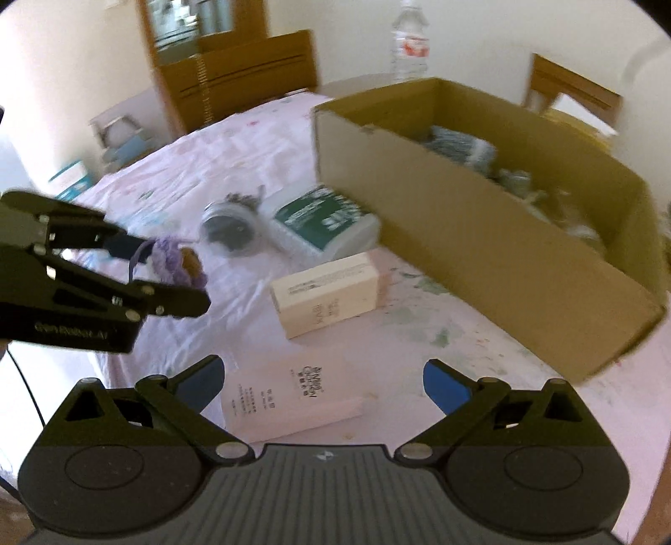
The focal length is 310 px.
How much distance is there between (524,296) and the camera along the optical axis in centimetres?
17.2

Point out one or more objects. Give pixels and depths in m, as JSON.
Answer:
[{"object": "flat white booklet", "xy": [290, 396], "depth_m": 0.161}]

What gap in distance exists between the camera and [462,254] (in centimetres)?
19.6

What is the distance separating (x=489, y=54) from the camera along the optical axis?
34.07 inches

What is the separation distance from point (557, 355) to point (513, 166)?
24.2cm

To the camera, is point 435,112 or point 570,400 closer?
point 570,400

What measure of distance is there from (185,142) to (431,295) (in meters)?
0.432

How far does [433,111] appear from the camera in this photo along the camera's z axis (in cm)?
34.1

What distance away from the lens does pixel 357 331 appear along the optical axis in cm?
21.7

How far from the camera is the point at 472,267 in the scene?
7.75 inches

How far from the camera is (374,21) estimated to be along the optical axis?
1.091 metres

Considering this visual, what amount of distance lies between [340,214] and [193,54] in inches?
107.35

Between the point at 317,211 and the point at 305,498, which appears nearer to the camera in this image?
the point at 305,498

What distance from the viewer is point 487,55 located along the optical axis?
2.878 feet

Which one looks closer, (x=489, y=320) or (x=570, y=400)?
(x=570, y=400)

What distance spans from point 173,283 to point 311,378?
0.310 ft

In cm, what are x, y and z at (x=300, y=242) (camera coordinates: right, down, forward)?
(-1.8, -3.3, 22.3)

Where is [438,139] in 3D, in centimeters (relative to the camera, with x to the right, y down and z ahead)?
(11.1, -14.4, 26.5)
